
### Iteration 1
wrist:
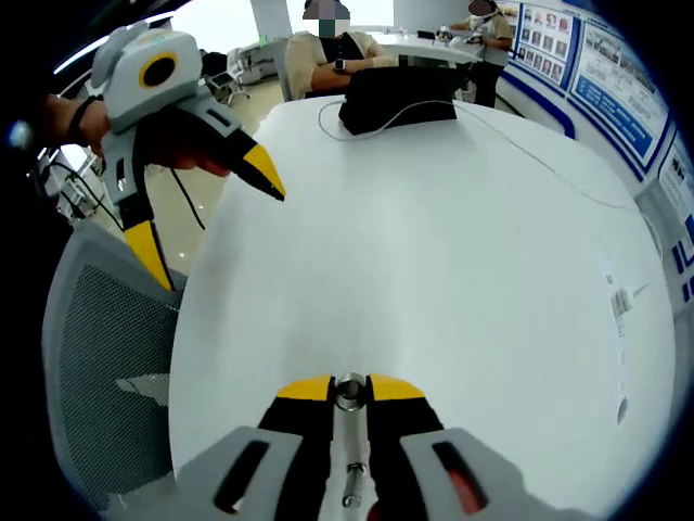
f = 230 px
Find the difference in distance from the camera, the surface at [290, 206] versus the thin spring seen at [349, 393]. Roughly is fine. 15 centimeters
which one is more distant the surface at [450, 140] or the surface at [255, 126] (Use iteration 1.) the surface at [255, 126]

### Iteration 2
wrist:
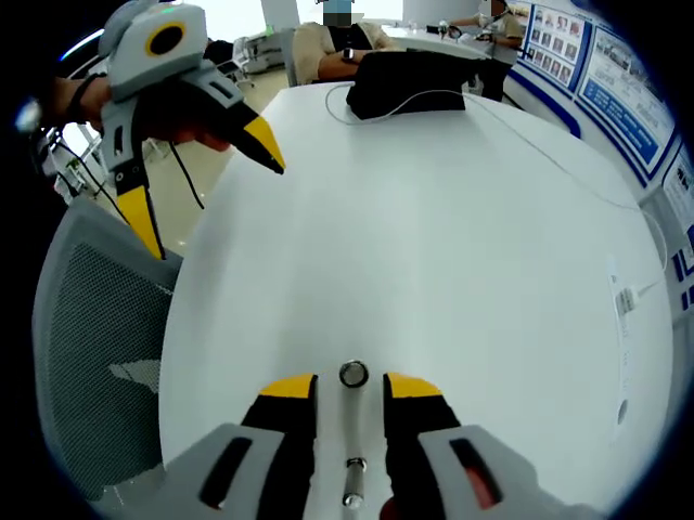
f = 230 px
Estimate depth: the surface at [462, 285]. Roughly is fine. 18 centimeters

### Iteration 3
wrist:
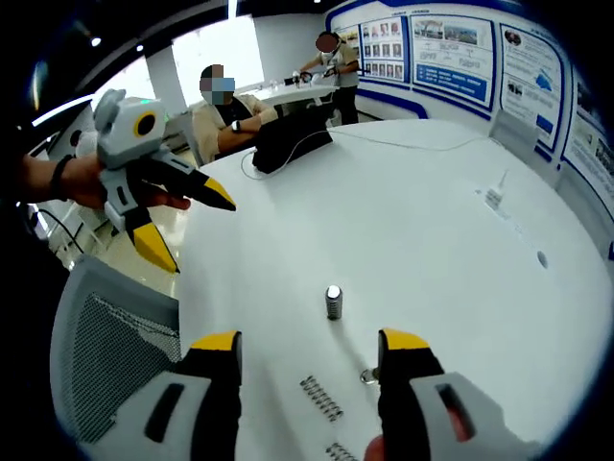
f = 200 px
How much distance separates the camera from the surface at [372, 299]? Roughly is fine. 22 centimeters
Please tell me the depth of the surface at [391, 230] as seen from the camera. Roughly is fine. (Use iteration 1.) 23 centimeters
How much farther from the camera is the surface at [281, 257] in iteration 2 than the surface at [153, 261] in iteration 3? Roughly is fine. 8 centimeters
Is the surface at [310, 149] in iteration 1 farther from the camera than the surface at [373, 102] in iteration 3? no
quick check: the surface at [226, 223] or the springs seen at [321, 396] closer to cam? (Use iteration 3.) the springs seen at [321, 396]
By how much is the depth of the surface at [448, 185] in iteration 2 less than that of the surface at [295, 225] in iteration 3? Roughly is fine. 8 centimeters
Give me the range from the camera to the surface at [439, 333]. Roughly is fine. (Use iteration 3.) 17 centimeters
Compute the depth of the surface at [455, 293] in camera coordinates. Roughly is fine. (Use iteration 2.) 18 centimeters
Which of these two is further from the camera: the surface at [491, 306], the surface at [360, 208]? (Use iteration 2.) the surface at [360, 208]
